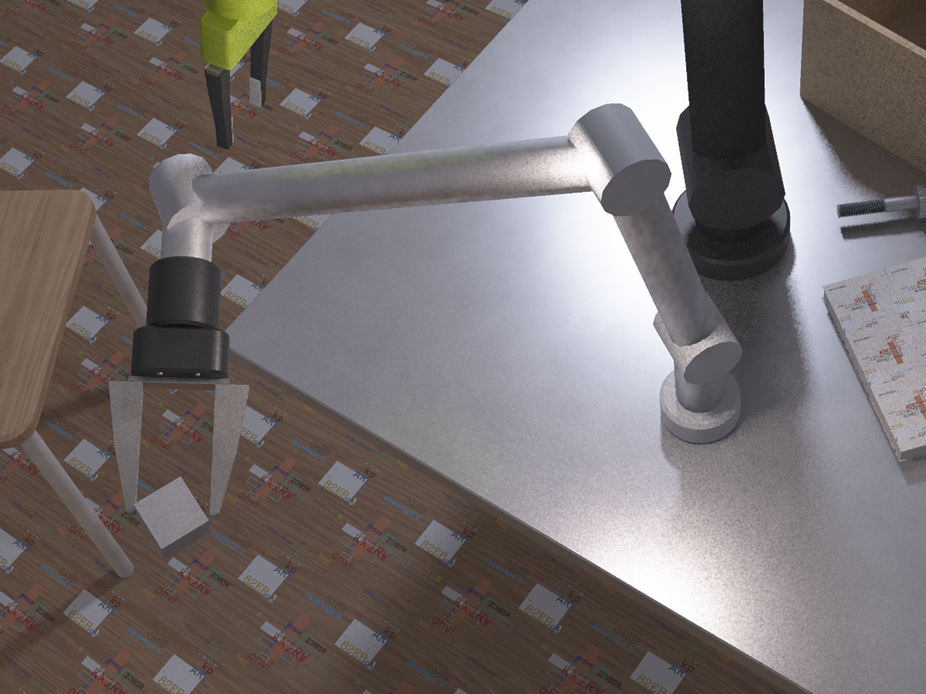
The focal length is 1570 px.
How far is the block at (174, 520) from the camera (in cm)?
144.3
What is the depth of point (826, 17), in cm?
171.6
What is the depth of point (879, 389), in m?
1.594
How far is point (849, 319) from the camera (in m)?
1.645
